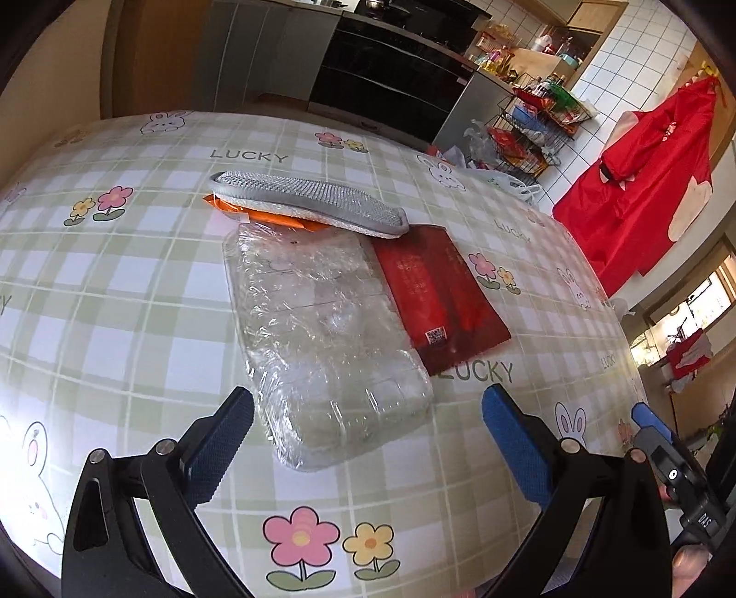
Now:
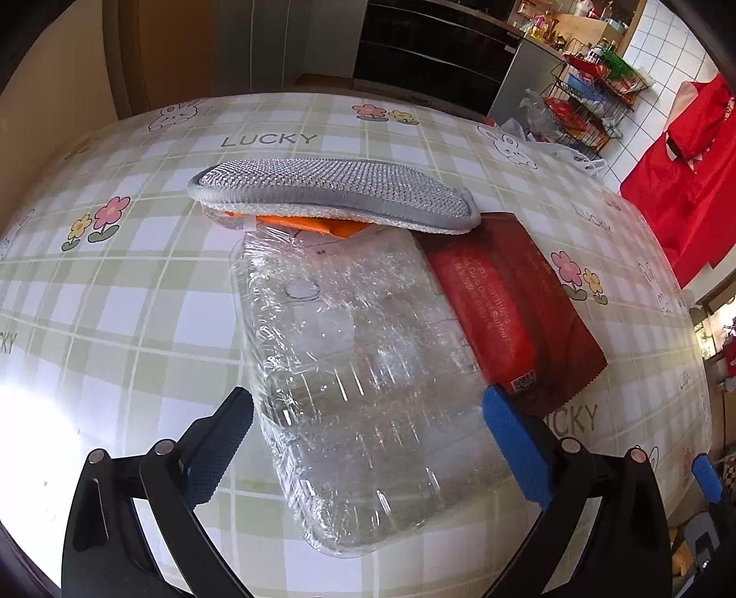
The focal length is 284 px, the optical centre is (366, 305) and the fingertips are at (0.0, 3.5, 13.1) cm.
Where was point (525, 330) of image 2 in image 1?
[441, 304]
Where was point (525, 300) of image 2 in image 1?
[443, 285]
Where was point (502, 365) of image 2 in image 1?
[421, 325]
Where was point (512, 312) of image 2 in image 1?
[432, 292]
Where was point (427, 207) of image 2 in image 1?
[369, 217]
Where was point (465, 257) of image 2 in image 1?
[398, 253]
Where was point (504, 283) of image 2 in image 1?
[428, 272]
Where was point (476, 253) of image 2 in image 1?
[407, 250]
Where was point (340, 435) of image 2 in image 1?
[304, 359]
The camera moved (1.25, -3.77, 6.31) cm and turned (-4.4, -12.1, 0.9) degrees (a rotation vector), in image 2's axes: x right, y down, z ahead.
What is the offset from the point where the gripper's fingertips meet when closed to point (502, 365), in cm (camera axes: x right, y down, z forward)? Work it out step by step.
In image 1: (421, 325)
Lens distortion: too large to triangulate
Depth by eye ~ 13.8 cm
Right of the camera ~ 7.3 cm
Down from the camera ~ 3.2 cm
Offset = (right, down, depth) - fingertips = (7.3, 3.2, 13.8) - (0.0, 3.5, 13.1) = (7.3, -0.3, 0.7) cm
Is that point where the fingertips would close? no
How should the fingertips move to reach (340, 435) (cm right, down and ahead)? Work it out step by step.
In image 1: (304, 359)
Lens distortion: too large to triangulate
Depth by eye ~ 12.1 cm
Right of the camera ~ -1.2 cm
Down from the camera ~ 6.0 cm
Offset = (right, down, depth) - fingertips = (-1.2, 6.0, 12.1) - (0.0, 3.5, 13.1) = (-1.2, 2.5, -1.0) cm
Is that point where the fingertips would close? no
